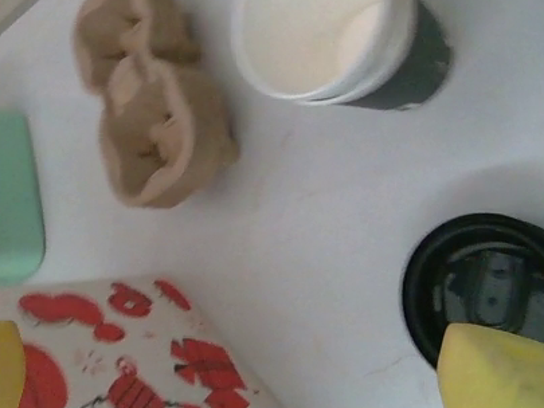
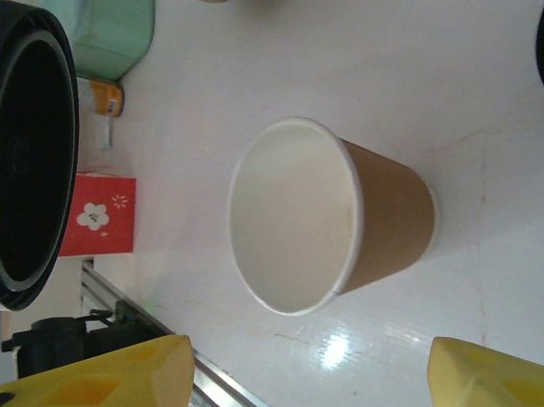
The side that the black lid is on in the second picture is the left.
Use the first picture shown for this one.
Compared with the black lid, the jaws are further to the left in the image.
